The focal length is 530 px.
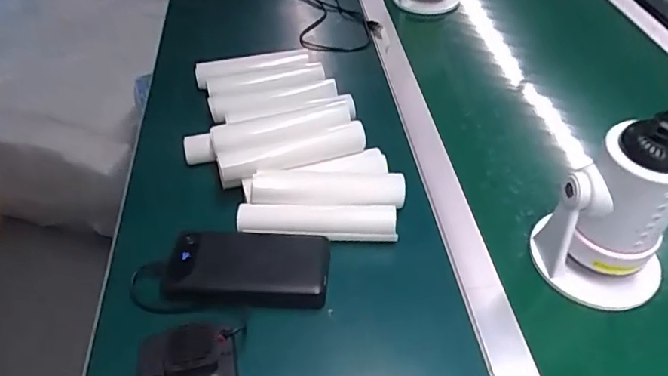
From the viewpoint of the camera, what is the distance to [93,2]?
1268mm

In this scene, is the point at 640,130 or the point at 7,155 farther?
the point at 7,155

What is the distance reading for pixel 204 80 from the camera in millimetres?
721

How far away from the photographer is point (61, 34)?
3.969ft

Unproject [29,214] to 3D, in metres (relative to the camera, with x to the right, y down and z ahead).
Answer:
(-0.709, 0.060, 1.229)

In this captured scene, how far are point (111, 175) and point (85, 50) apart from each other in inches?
12.60

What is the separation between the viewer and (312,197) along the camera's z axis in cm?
55.0

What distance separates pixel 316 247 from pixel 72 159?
72.2 centimetres

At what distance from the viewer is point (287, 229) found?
0.537 meters

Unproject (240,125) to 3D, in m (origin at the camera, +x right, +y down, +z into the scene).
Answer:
(-0.104, -0.070, 0.593)

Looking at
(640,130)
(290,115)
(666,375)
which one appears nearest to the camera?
(640,130)

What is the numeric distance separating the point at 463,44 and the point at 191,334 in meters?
0.620

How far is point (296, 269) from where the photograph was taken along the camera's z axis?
20.95 inches

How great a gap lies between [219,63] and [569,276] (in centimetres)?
50.1

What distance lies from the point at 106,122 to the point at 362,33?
1.923 ft

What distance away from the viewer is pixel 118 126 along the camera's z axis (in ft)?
3.610

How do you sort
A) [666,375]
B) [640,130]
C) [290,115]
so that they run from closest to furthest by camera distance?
1. [640,130]
2. [290,115]
3. [666,375]

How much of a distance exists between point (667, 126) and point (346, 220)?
29.1 centimetres

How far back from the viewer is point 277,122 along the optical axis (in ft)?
1.942

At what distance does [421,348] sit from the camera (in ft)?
1.540

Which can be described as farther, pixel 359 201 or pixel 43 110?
pixel 43 110

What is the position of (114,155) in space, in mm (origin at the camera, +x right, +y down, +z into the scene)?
(-449, -66, 1083)
